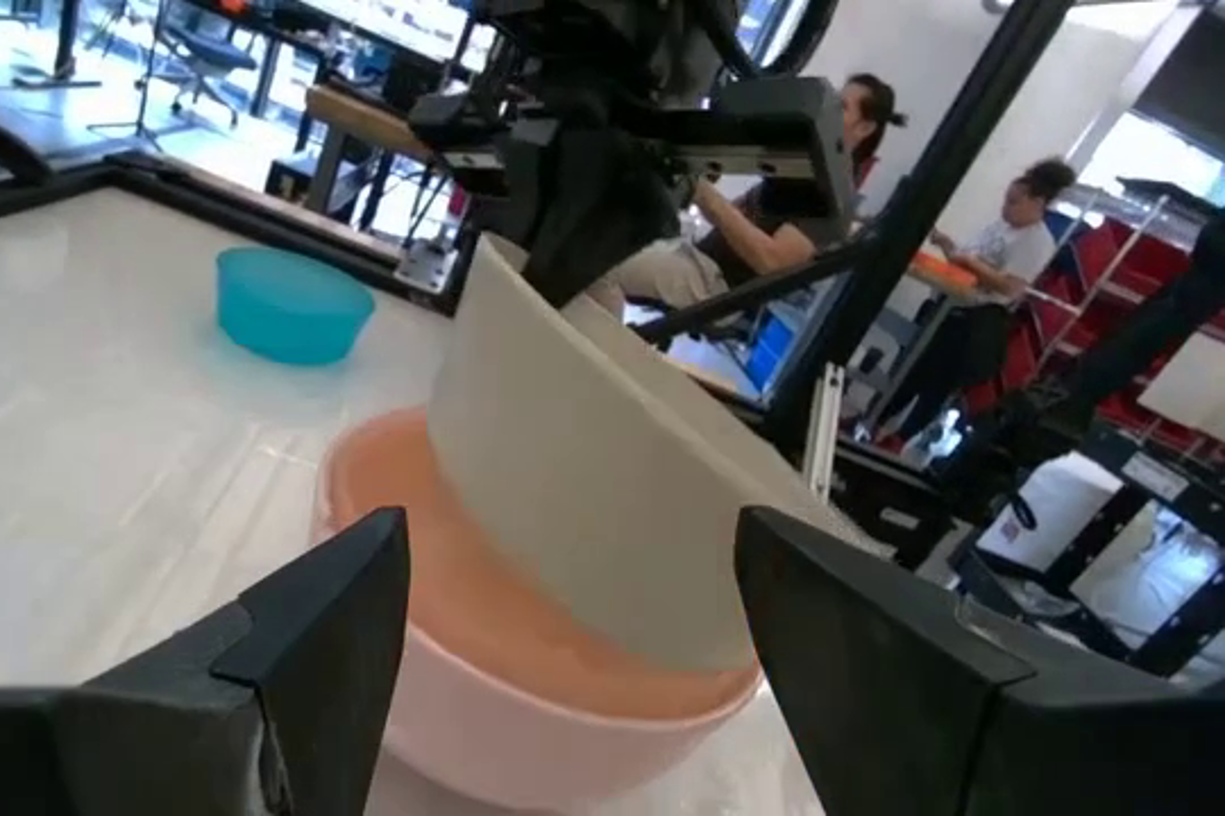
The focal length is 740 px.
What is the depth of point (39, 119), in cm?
326.9
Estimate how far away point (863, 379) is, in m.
3.485
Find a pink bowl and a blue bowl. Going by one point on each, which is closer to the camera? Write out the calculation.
Pink bowl: at (541, 721), depth ≈ 20.9 cm
Blue bowl: at (296, 309), depth ≈ 51.5 cm
Compare the depths: 20.9 < 51.5
Answer: pink bowl
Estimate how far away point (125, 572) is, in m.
0.308
